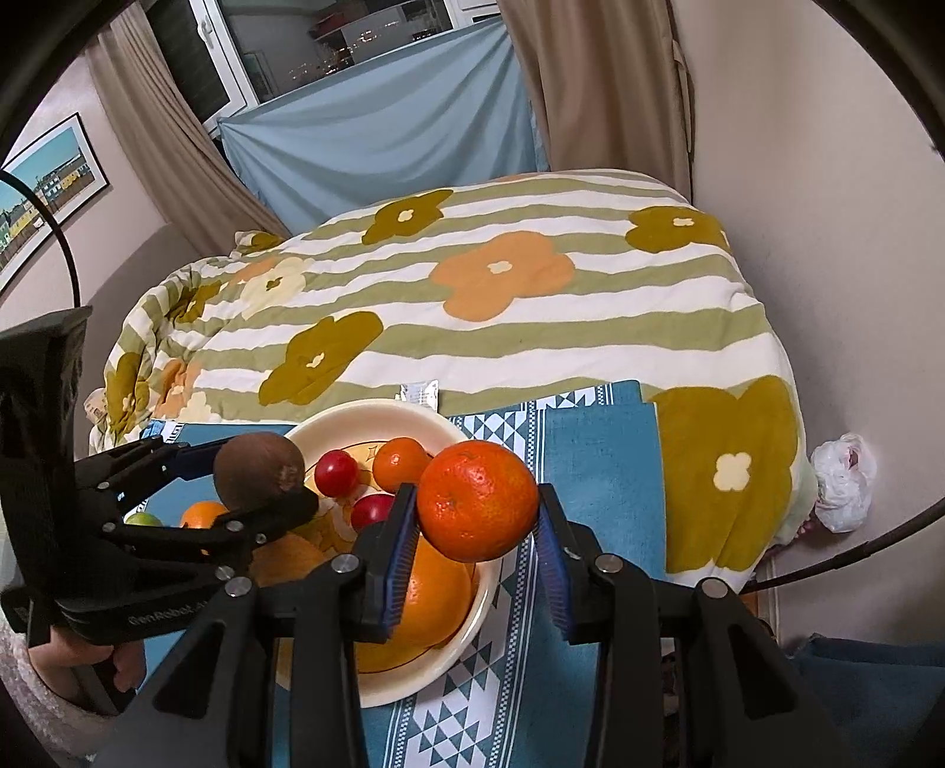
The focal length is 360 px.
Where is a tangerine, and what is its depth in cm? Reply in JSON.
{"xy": [477, 494], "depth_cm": 9.6}
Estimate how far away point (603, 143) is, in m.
0.917
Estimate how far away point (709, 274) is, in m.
0.486
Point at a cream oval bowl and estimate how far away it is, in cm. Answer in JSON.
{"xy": [355, 422], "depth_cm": 25.1}
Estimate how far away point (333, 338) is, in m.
0.686
